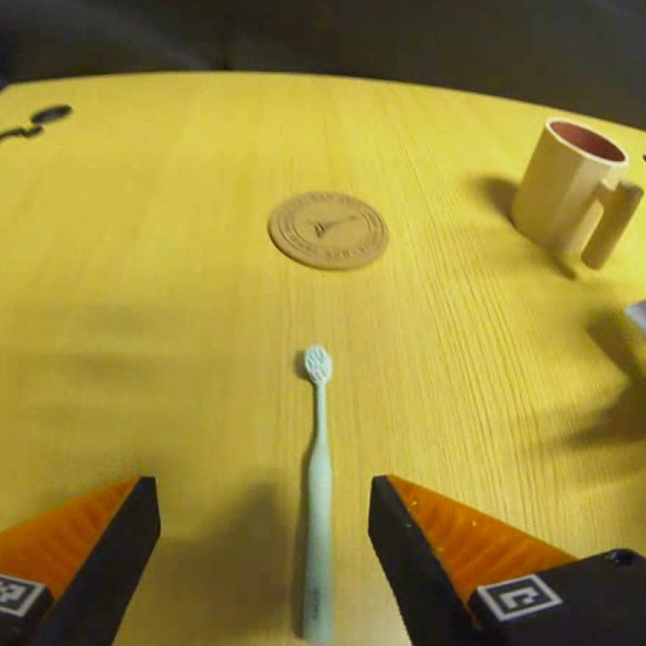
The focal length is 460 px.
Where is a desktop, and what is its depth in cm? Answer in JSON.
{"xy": [41, 328], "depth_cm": 26.2}
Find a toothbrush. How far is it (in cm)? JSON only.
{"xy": [315, 495], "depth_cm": 19.7}
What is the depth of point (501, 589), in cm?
6.4
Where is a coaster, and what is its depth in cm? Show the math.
Position in the image: (327, 232)
Edges: (268, 231), (389, 231)
Apparent size = 389 - 268 = 121 px
Physical size ~ 9.2 cm
Distance = focal length * physical size / apparent size = 460 * 9.2 / 121 = 35.0 cm
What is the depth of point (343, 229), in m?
0.34
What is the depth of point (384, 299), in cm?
29.2
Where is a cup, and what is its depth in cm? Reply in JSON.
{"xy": [570, 186], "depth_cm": 29.4}
